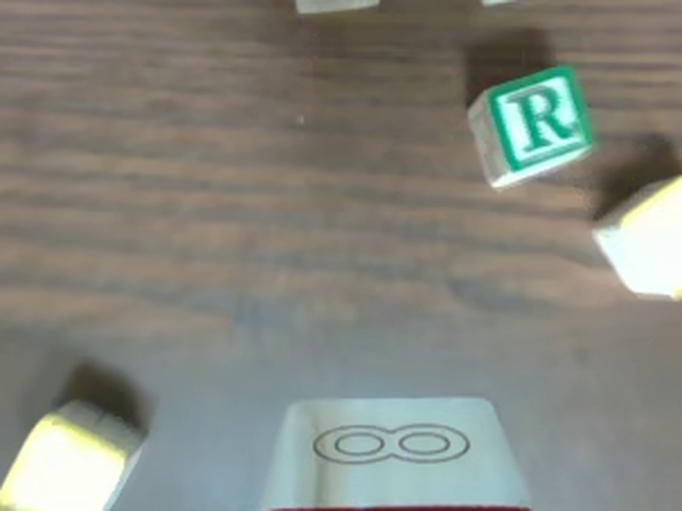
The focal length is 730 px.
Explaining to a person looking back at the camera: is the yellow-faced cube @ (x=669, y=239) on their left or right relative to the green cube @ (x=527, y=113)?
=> left
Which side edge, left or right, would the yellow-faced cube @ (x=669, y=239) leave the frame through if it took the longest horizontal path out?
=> left
